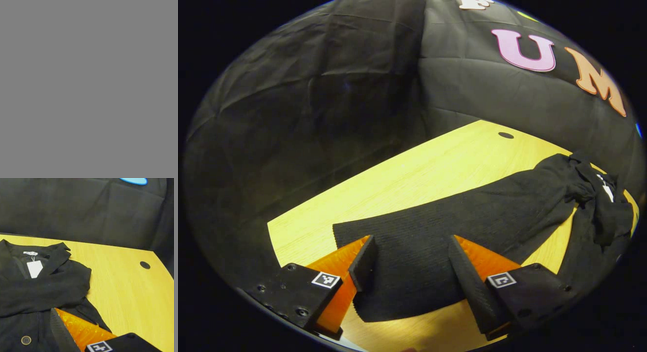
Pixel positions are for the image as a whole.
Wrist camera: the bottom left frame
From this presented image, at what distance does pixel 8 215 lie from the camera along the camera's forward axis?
642 mm

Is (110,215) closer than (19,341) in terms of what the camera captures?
No

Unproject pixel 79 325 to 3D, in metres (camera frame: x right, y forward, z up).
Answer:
(-0.002, 0.118, -0.056)

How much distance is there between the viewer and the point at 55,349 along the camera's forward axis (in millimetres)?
245

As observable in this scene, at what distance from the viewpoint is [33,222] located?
0.700 m

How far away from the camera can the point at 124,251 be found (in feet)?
2.326

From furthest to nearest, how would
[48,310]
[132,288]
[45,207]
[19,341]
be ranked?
[45,207] > [132,288] > [48,310] > [19,341]

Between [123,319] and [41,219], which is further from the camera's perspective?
[41,219]

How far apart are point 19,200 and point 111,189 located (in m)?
0.473

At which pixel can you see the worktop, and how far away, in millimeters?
(132, 300), 426 millimeters

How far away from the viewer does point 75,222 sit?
74.7cm

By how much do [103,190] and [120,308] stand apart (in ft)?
1.958

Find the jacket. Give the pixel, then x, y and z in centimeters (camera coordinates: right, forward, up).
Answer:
[19,340], at (-11.3, 23.8, -17.2)

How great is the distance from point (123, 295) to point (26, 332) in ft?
0.961

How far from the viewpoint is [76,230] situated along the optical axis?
2.545 ft

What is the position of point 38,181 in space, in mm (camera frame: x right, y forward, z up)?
(-176, 576, 443)

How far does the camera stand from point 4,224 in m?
0.667

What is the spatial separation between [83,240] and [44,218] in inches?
9.79

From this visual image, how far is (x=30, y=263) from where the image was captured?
1.489 feet
